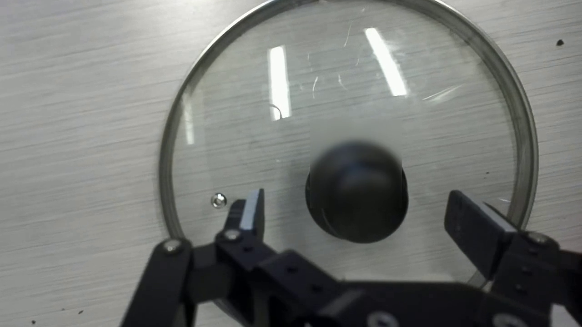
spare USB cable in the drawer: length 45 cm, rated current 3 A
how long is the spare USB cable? 45 cm
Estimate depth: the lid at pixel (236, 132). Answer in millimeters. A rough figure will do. 221 mm
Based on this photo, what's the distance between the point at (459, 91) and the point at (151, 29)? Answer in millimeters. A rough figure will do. 202 mm
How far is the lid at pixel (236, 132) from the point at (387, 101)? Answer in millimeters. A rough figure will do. 102 mm
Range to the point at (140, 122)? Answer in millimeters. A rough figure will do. 219 mm
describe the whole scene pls A clear glass lid with a metal rim and a round black knob lies on a light grey, streaky surface. Black gripper fingers reach in from the bottom of the view. Bright light reflections show on the glass, and there are a few dark specks on the surface.
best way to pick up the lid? Grip it by the centre knob.
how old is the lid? Can't tell from the photo.
